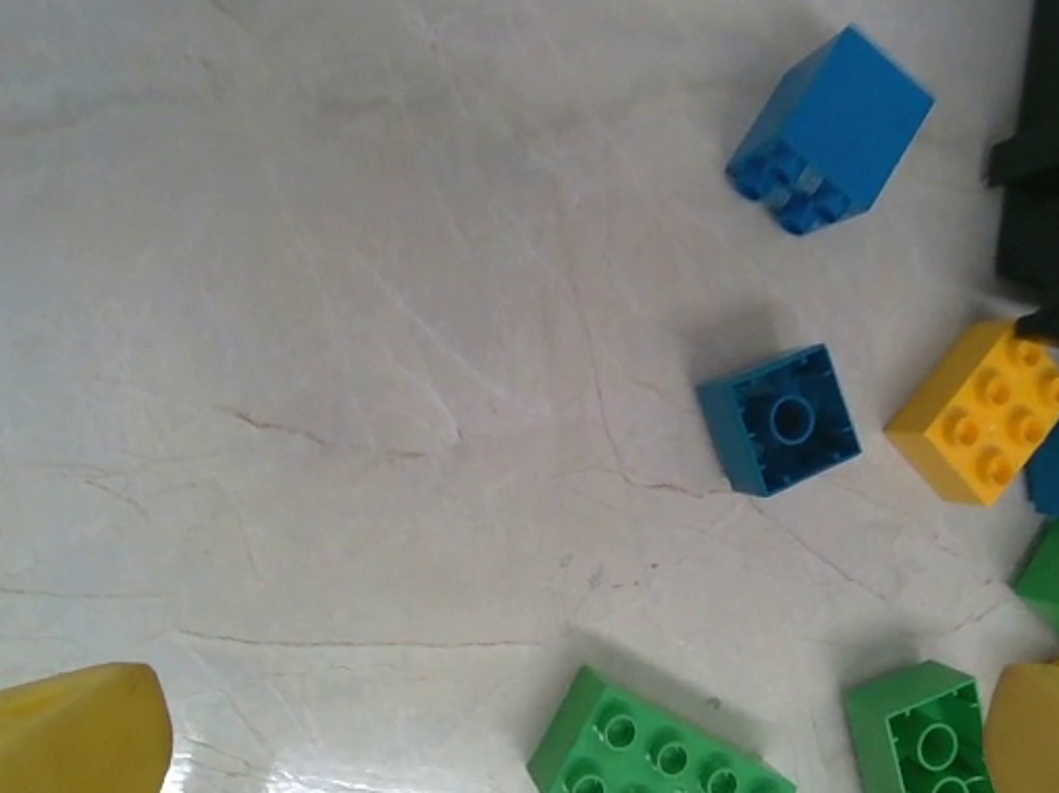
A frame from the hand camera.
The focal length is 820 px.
Operator: In a NumPy image array indexed as img[row, col] with row 0 at the top, is the row index of the larger blue brick at (816, 159) larger than that of the yellow brick at (995, 396)?
A. yes
B. no
Robot: B
Operator: Which way would a fan aimed from the larger blue brick at (816, 159) at the yellow brick at (995, 396) push the air, right or left as seen by the camera?
A. right
B. left
Robot: A
Operator: If I poke the right side of the yellow brick at (995, 396), as seen in the image, does it move closer to the green brick at (616, 762)?
A. no
B. yes
Robot: B
Operator: With the gripper at the image centre, which of its sides is more likely to bump the larger blue brick at (816, 159), right or left?
A. left
B. right
Robot: B
Operator: Suppose the small blue brick at (779, 419) was accidentally set down in the green brick at (616, 762)'s spot. To return it, should it go right or left in this view?
A. left
B. right
Robot: B
